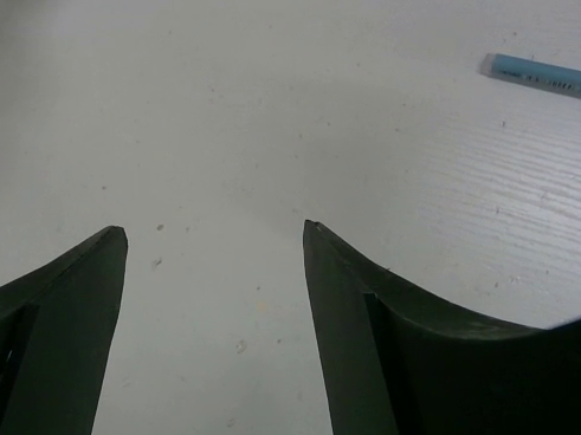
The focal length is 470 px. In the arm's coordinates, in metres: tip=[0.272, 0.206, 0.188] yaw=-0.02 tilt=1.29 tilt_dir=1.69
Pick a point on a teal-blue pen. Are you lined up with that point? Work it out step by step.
Teal-blue pen: pixel (574, 82)
Spot straight below the gripper: (340, 294)
Error right in the image ≈ 0.145 m
Error up in the image ≈ 0.104 m
Image right, in the arm's axes = (cos(yaw), sin(yaw)) = (cos(-0.02), sin(-0.02)) = (1.000, -0.020)
Image up, in the arm's axes = (-sin(yaw), cos(yaw)) = (0.020, 1.000)
Move = error right * image right + error up * image up = 0.145 * (1.000, -0.020) + 0.104 * (0.020, 1.000) = (0.147, 0.101) m
Goal = tip + move = (0.272, 0.206) + (0.147, 0.101) = (0.419, 0.307) m
Length of the move = sqrt(0.147^2 + 0.101^2) = 0.178 m
Lined up (within 0.02 m)? 0.178 >= 0.02, so no
